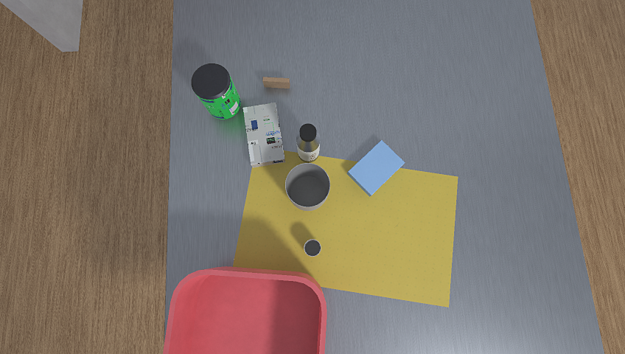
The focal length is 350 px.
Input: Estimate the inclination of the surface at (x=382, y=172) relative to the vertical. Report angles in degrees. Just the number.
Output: 90
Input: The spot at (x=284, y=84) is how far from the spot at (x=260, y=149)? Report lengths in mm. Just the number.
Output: 155
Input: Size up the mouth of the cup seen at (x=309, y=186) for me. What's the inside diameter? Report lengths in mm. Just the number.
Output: 79
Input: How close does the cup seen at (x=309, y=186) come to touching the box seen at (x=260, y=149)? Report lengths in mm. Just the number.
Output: 43
